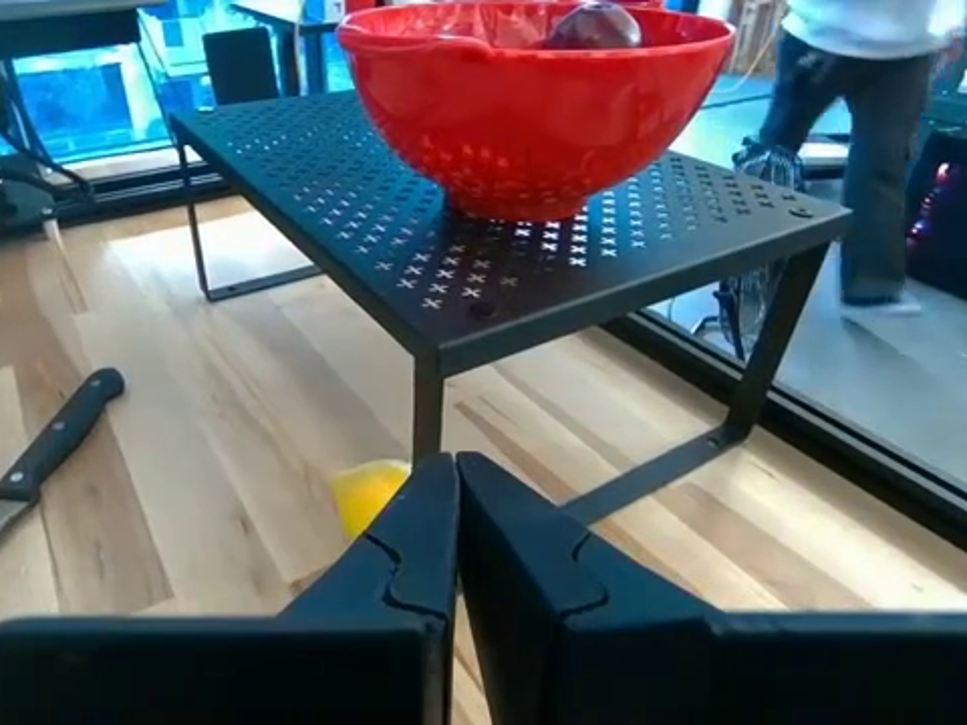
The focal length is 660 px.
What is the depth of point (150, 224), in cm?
61.4
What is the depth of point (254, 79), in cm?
325.1
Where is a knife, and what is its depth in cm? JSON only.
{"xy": [15, 496], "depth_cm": 31.8}
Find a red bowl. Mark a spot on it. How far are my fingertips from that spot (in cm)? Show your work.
Where the fingertips would meet: at (465, 475), depth ≈ 10.9 cm
Red bowl: at (524, 123), depth ≈ 21.3 cm
Forward = object depth - fingertip depth = 21.3 - 10.9 = 10.4 cm
Right of the fingertips ≈ 3.0 cm
Down from the fingertips ≈ -9.7 cm
Distance = √(forward² + right² + down²) = √(10.4² + 3.0² + (-9.7)²) = 14.5 cm
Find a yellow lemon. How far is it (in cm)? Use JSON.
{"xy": [369, 484], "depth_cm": 29.1}
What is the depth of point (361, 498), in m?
0.29
